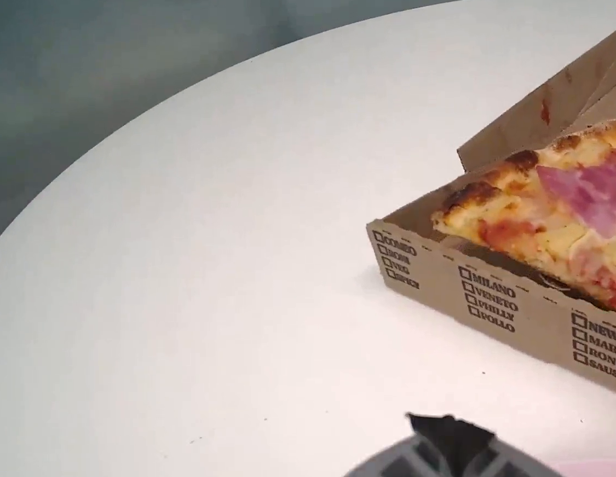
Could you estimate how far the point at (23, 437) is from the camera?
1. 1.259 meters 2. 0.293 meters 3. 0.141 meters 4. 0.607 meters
2.
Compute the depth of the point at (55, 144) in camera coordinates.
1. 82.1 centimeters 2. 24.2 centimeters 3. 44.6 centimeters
1.
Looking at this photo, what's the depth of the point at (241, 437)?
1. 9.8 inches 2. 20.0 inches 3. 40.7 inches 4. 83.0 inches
1.
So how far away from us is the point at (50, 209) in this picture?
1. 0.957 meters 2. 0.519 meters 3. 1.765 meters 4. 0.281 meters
2.
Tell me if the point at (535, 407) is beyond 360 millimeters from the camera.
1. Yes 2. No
2.
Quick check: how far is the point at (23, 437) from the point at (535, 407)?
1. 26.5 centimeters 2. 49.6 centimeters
1.
